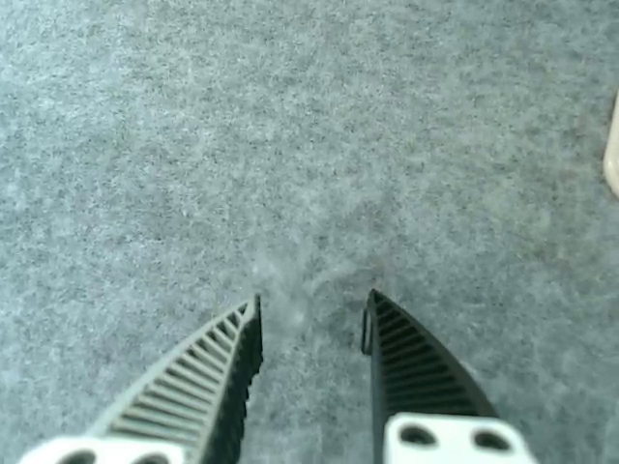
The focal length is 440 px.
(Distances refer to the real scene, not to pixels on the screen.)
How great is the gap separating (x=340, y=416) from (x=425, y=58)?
6.36 inches

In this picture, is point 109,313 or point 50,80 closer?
point 109,313

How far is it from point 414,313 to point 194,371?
98 millimetres

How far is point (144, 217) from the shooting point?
0.19 m

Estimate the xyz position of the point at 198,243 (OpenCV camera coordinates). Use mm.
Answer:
(-45, 4, 182)

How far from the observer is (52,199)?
0.19 meters

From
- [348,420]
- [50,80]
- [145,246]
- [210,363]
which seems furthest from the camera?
[50,80]

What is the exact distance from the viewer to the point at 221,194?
18.9 cm

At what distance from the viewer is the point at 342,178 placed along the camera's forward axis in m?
0.19

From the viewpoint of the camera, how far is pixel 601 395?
15.5 cm

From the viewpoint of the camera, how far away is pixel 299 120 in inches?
7.82

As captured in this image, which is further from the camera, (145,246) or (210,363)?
(145,246)

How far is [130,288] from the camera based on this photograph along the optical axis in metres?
0.18

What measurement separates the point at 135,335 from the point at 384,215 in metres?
0.11

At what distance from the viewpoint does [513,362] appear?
0.16 m

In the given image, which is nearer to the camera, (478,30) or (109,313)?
(109,313)

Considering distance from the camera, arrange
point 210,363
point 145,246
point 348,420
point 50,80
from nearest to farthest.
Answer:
point 210,363 → point 348,420 → point 145,246 → point 50,80

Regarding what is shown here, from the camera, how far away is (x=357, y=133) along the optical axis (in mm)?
195

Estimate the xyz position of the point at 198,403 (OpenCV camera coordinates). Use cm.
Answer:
(-2.2, 3.4, 8.7)

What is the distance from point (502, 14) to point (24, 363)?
0.857ft

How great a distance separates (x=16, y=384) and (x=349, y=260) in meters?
0.14

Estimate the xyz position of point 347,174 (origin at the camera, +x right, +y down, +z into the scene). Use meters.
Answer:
(0.017, -0.025, 0.188)
